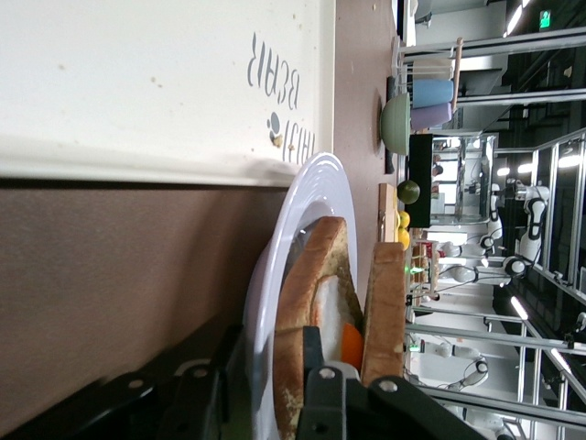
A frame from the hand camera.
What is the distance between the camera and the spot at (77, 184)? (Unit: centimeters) 10.0 cm
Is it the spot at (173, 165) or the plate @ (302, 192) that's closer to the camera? The spot at (173, 165)
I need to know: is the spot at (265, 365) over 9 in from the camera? No
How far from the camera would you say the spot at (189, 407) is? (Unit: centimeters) 9.3 cm
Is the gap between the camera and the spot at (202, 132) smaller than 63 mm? No
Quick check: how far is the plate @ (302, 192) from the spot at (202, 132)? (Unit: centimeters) 6.0 cm
